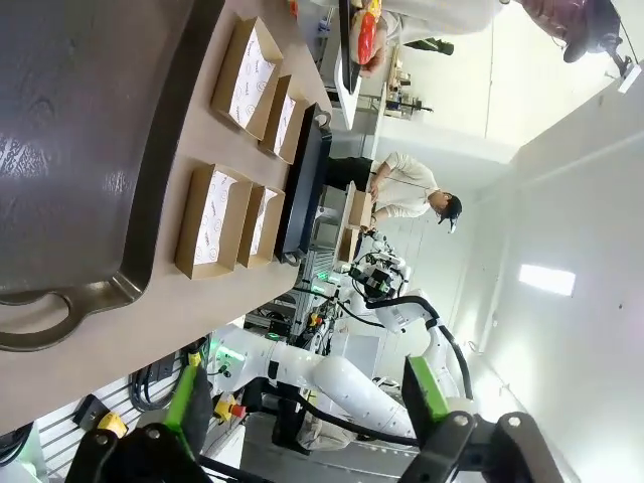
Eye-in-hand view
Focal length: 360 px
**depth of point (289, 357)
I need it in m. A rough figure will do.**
1.01m

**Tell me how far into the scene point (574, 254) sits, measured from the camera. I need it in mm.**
2320mm

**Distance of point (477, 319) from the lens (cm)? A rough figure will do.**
399cm

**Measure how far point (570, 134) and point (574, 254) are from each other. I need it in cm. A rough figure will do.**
115cm

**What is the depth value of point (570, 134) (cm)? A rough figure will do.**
261cm

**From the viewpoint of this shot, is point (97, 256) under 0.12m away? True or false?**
false

